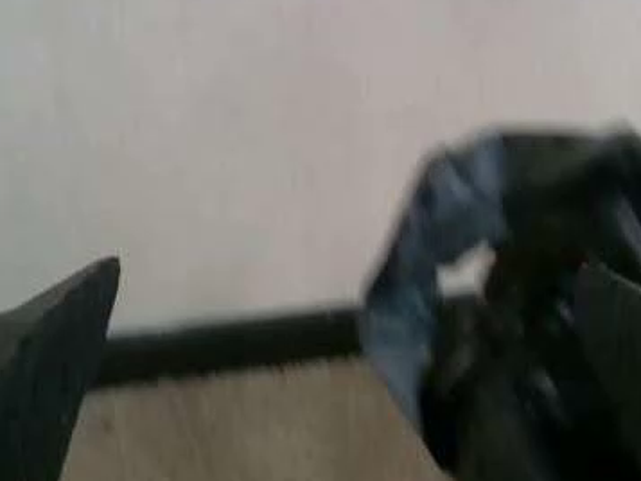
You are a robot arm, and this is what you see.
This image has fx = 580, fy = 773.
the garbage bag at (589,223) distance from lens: 0.217 m
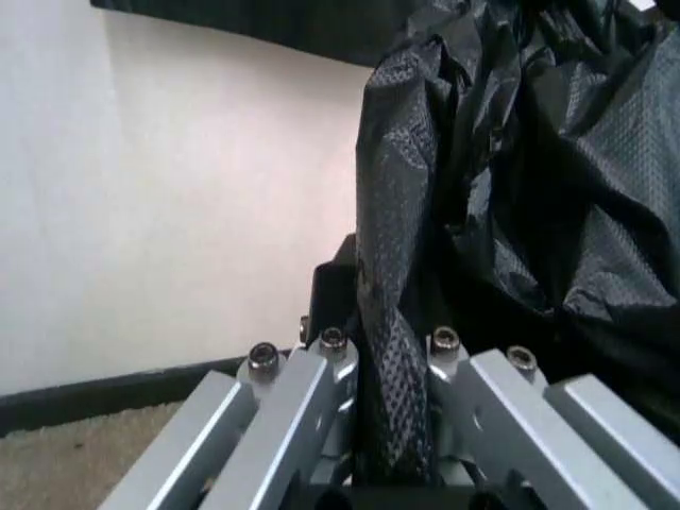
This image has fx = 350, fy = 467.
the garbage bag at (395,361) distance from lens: 0.086 m
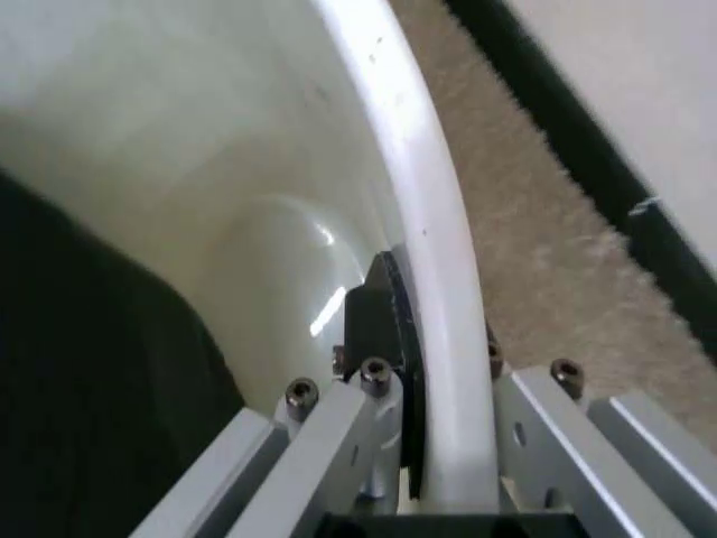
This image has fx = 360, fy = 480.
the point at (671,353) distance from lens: 0.320 m
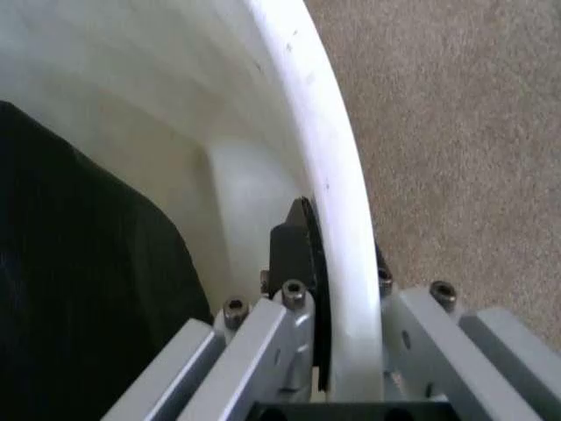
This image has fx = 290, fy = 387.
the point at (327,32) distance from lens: 0.338 m
